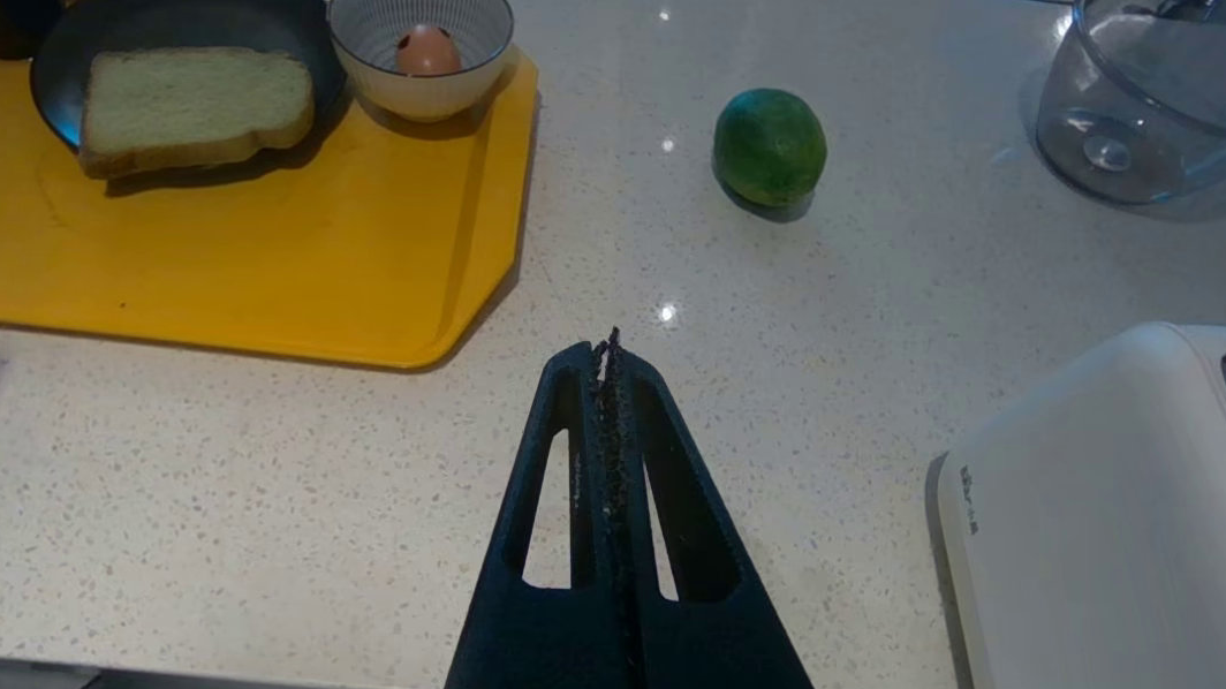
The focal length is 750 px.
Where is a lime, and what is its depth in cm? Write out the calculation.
Pixel: (769, 146)
Opposite edges: (715, 128), (822, 171)
Size in the image = sqrt((822 - 715)^2 + (171 - 128)^2) = 115 px
Physical size ≈ 7.1 cm
Depth = focal length * physical size / size in the image = 750 * 7.1 / 115 = 46.3 cm
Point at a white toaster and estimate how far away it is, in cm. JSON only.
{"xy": [1110, 554], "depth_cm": 27.2}
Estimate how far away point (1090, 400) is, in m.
0.287
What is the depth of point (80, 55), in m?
0.472
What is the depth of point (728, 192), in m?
0.490
